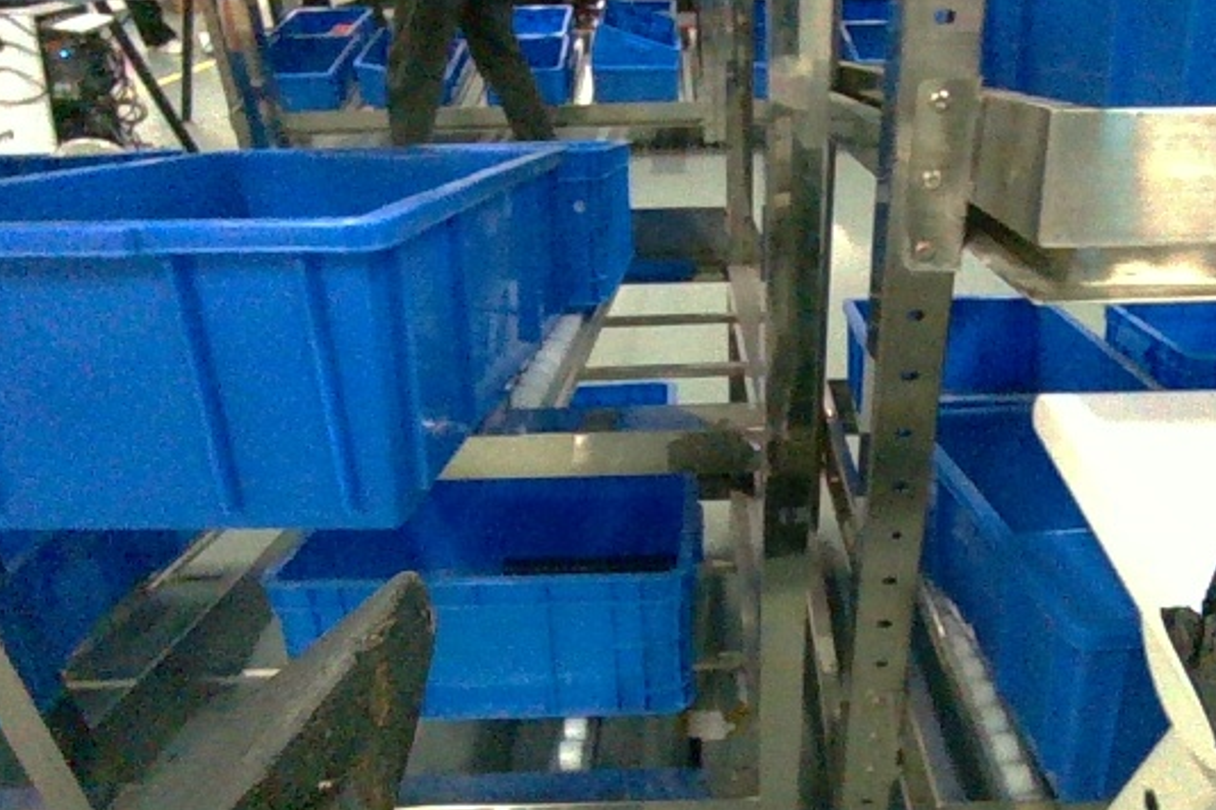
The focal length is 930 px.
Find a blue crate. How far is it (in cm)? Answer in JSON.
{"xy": [543, 651], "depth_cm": 93.2}
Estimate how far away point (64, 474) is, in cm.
49.2
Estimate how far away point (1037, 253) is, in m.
0.546
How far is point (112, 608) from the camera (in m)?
1.164
